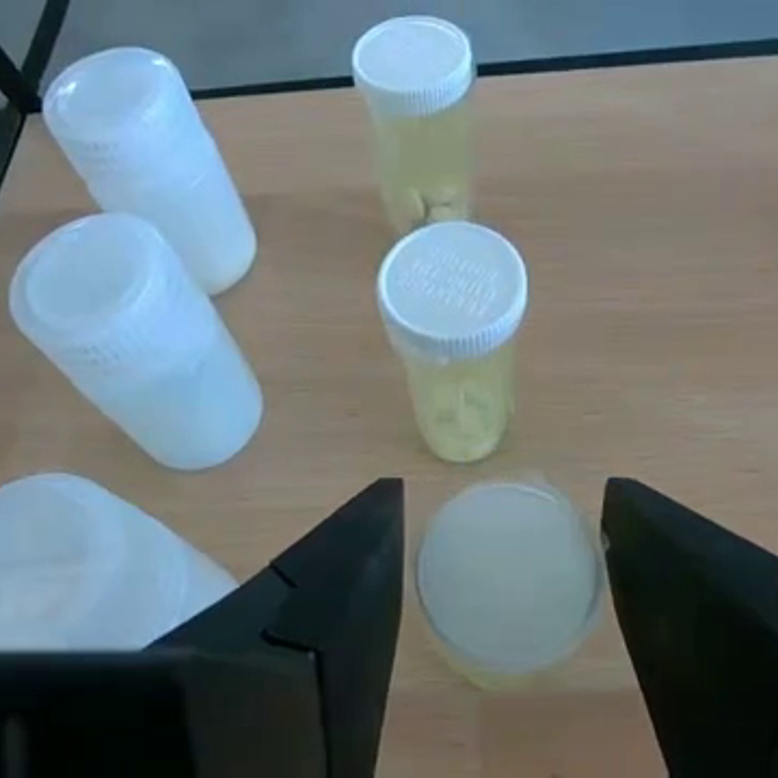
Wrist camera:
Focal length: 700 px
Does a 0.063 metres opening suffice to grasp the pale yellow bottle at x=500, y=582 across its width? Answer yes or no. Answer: yes
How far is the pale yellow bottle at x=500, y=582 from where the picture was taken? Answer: The pale yellow bottle at x=500, y=582 sits about 97 millimetres away.
